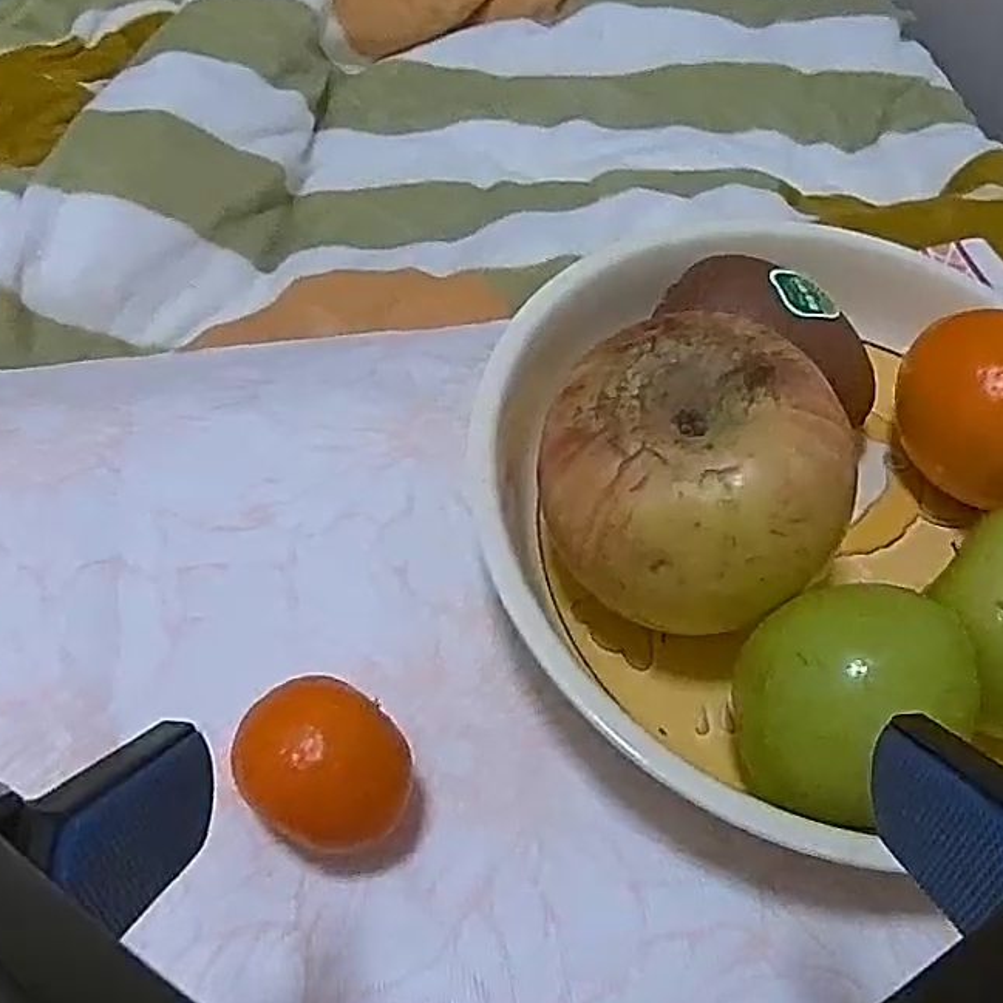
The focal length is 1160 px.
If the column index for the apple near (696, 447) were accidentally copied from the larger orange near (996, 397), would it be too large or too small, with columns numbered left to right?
too large

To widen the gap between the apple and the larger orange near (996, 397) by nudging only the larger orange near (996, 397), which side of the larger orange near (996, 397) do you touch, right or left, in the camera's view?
left

